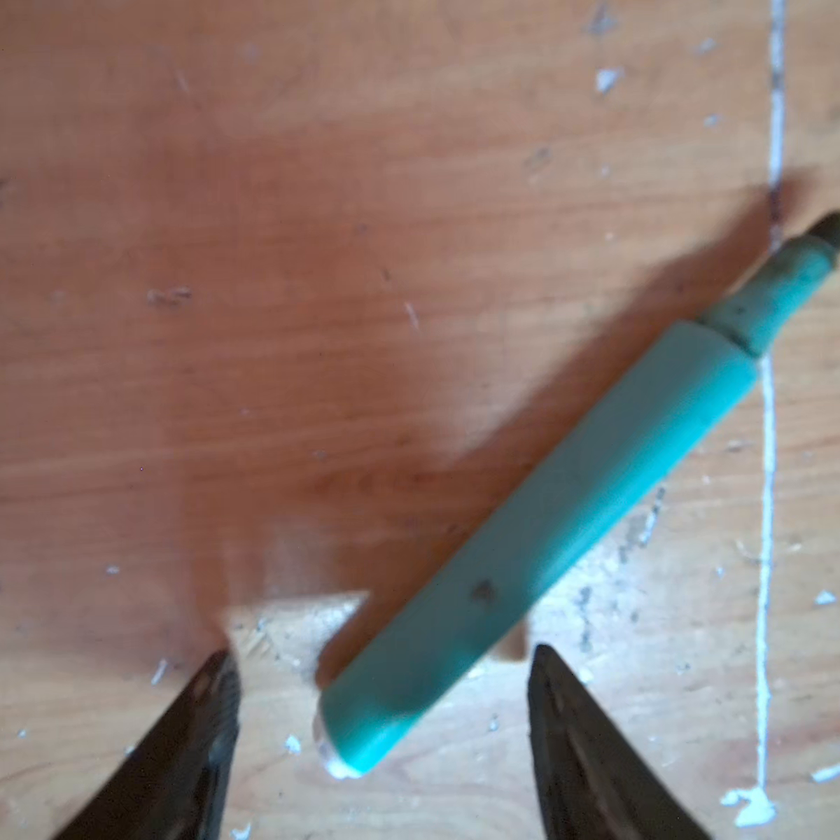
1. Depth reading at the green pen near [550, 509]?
8.0 cm.
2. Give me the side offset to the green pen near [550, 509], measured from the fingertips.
Right by 3.0 cm.
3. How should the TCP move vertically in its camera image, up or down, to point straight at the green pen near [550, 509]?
Up.
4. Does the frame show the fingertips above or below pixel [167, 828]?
Above.
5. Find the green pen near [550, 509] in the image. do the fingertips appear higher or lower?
Lower.
